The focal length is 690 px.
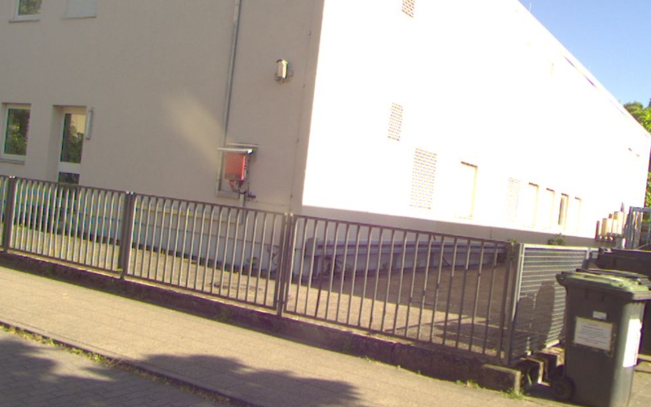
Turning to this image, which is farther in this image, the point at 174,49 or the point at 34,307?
the point at 174,49

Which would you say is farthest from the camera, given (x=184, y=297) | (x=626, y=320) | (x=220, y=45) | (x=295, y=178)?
(x=220, y=45)

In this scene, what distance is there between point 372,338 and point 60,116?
45.5 feet

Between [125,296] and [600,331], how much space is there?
5.49 m

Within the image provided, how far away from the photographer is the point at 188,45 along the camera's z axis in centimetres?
1522

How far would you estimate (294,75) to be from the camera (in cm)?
1356

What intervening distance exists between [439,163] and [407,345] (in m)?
11.5

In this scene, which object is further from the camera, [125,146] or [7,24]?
[7,24]

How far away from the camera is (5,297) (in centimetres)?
765

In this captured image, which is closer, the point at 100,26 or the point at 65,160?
the point at 100,26

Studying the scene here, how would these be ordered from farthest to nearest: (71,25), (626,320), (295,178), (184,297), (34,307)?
(71,25) → (295,178) → (184,297) → (34,307) → (626,320)

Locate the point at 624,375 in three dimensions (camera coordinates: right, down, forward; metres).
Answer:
(2.46, 1.36, 5.52)

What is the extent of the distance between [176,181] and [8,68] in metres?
7.14

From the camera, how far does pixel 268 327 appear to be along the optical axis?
7.25 m

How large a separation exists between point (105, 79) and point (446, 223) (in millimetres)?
9429

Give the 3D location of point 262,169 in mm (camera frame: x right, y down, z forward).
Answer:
(-1268, -654, 13919)

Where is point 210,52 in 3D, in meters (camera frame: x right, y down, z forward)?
(-2.44, -3.08, 14.89)

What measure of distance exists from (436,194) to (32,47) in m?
11.2

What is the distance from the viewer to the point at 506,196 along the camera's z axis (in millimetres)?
22716

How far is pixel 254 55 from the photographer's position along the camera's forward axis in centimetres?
1418

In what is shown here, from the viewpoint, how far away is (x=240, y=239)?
46.4 ft

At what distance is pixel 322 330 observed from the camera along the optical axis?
6915 mm

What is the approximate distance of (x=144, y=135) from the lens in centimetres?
1589
